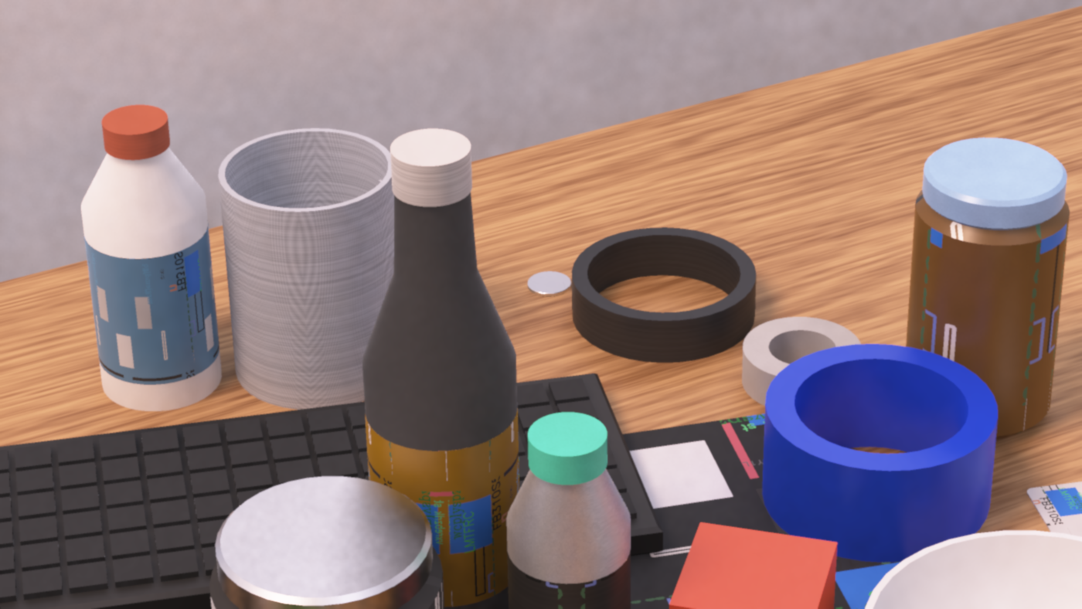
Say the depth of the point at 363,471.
From the viewpoint of this photo, the point at 363,471 is 118.2 cm away.
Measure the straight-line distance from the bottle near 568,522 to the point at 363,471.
The 3D distance between the bottle near 568,522 and the point at 363,471 comes to 20.4 cm.
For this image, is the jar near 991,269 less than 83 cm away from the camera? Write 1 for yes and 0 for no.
0
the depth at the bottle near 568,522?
The z-distance from the camera to the bottle near 568,522 is 99.9 cm.
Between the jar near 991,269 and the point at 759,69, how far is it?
The Euclidean distance from the point at 759,69 to the jar near 991,269 measures 53.6 cm.
